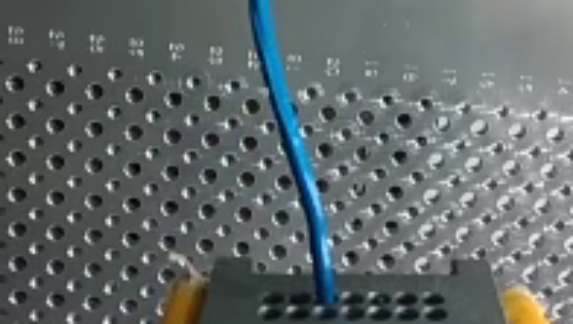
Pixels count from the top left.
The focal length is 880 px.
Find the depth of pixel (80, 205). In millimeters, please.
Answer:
Approx. 478 mm
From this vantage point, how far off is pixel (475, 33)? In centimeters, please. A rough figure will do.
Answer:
Approx. 44 cm
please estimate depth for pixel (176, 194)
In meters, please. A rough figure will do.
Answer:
Approx. 0.47 m
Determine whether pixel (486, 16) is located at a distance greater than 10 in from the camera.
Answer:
Yes
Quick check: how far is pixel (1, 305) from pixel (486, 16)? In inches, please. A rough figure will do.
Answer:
Approx. 12 in
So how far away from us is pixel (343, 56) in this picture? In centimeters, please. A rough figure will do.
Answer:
Approx. 45 cm
